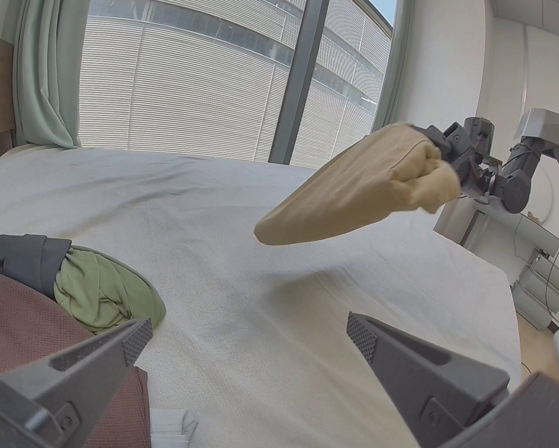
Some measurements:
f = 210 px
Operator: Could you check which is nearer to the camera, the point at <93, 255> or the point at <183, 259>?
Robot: point at <93, 255>
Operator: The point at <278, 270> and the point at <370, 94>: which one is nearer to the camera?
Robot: point at <278, 270>
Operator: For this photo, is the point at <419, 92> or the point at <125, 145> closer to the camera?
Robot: point at <125, 145>
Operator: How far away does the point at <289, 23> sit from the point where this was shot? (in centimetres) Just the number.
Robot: 110.9
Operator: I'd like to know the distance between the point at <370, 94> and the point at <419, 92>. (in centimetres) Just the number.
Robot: 47.9
